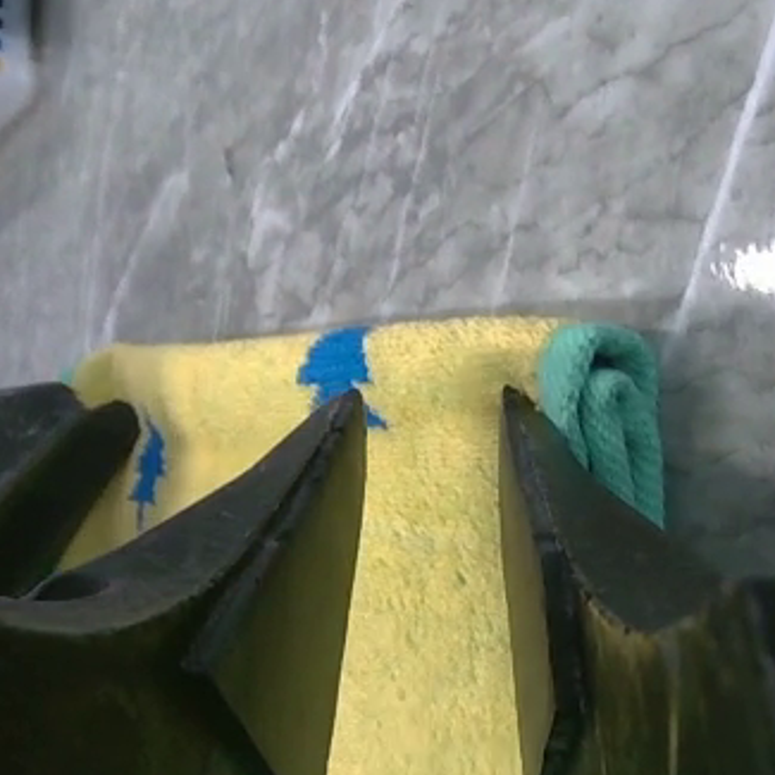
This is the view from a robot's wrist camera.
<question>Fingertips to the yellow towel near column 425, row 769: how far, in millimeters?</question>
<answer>The distance from the fingertips to the yellow towel near column 425, row 769 is 64 mm.</answer>
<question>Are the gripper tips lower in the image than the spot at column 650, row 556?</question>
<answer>No.</answer>
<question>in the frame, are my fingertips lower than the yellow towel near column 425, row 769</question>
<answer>No.</answer>
